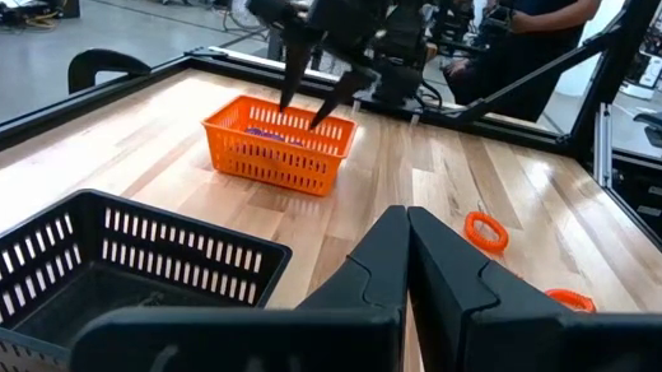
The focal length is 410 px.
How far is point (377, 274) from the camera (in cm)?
6.8
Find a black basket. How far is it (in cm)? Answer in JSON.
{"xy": [105, 255], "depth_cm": 29.3}
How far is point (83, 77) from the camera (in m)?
0.575
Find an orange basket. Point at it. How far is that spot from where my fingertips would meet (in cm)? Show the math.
Where the fingertips would meet: at (412, 229), depth ≈ 11.0 cm
Orange basket: at (293, 163), depth ≈ 42.9 cm
Ahead = object depth - fingertip depth = 42.9 - 11.0 = 31.9 cm
Right of the fingertips ≈ -9.5 cm
Down from the fingertips ≈ -1.2 cm
Straight-line distance = √(ahead² + right² + down²) = √(31.9² + (-9.5)² + (-1.2)²) = 33.3 cm
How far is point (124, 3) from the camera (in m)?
4.447
